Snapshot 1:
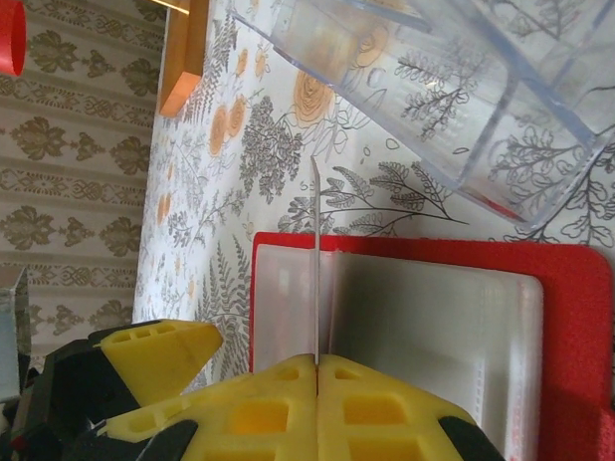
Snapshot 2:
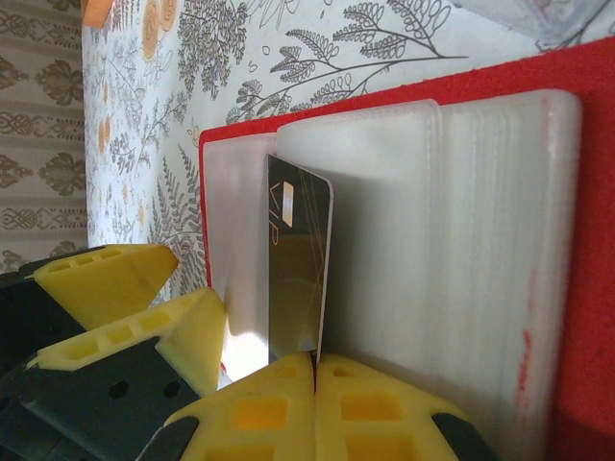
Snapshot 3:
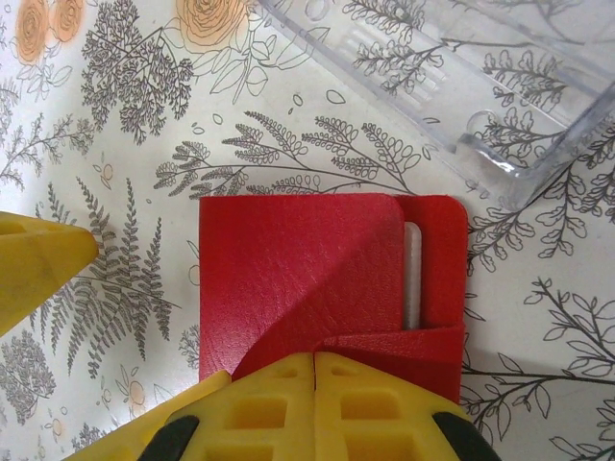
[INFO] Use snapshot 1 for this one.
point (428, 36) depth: 12.0 centimetres
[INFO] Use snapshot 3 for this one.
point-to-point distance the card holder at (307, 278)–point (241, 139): 5.7 centimetres
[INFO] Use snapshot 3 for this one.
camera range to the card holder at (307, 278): 9.9 centimetres
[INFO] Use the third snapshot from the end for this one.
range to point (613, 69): 7.5 centimetres
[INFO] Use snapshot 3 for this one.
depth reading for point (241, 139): 12.9 centimetres
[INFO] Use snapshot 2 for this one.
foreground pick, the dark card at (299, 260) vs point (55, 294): the dark card at (299, 260)
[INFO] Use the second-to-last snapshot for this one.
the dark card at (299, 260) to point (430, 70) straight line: 5.5 centimetres
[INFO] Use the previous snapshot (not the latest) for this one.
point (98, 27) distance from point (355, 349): 44.8 centimetres
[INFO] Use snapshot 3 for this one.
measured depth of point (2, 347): 23.9 centimetres
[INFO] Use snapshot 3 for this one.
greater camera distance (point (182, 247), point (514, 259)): point (182, 247)
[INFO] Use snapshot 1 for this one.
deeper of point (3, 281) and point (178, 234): point (178, 234)
